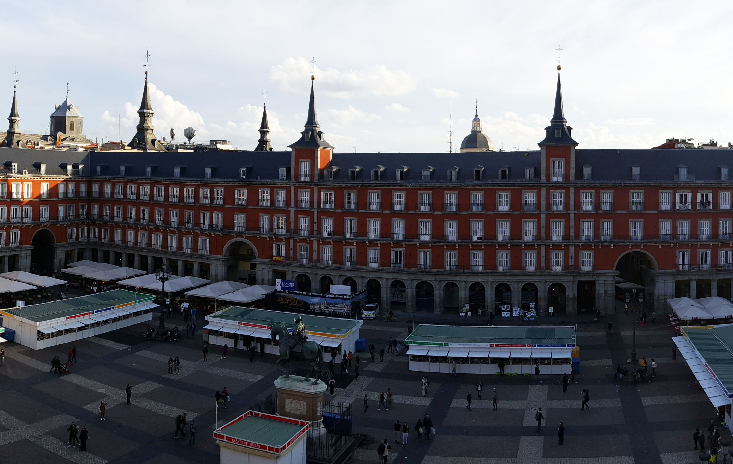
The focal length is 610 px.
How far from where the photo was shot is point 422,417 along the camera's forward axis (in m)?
39.7

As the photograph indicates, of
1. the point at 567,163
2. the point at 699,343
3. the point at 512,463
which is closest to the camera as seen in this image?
the point at 512,463

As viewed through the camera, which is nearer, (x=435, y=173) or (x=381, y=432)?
(x=381, y=432)

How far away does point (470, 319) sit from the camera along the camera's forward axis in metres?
65.3

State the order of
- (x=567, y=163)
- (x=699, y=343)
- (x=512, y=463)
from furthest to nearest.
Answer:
(x=567, y=163), (x=699, y=343), (x=512, y=463)

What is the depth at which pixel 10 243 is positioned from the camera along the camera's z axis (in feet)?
258

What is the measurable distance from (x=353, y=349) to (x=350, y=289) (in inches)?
646

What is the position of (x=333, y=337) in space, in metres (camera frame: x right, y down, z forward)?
(-2.69, 8.63, 50.31)

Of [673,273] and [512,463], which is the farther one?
[673,273]

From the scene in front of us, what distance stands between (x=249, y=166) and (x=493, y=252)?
32.3 m

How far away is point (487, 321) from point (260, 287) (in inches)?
999

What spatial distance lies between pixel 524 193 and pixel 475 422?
110ft

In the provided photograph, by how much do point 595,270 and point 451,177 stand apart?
1864 centimetres

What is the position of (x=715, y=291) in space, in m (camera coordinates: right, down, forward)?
(38.22, 6.51, 67.12)

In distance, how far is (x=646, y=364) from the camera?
161 feet

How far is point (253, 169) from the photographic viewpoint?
77.1 metres

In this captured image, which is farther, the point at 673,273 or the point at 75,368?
the point at 673,273

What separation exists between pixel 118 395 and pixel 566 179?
48.8m

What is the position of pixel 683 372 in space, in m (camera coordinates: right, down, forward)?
(24.47, 10.83, 47.34)

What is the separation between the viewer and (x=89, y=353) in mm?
52062

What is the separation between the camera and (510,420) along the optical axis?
3919 cm

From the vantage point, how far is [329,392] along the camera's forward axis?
44312mm

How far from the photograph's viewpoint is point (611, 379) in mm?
46500
